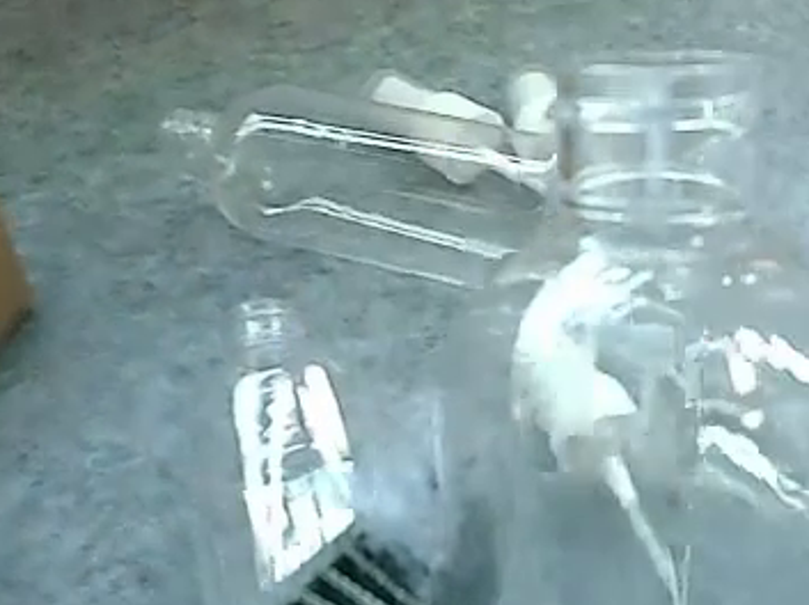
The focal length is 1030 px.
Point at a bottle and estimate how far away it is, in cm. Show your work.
Location: (427, 193)
Edges: (166, 134), (535, 216)
Apparent span = √((535 − 166)² + (216 − 134)²) = 378 px
Physical span ≈ 11.6 cm
Distance from the camera = focal length × physical span / apparent span = 1030 × 11.6 / 378 = 31.6 cm
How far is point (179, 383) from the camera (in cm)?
24.7
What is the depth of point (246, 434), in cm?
23.7
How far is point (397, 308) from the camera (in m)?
0.264
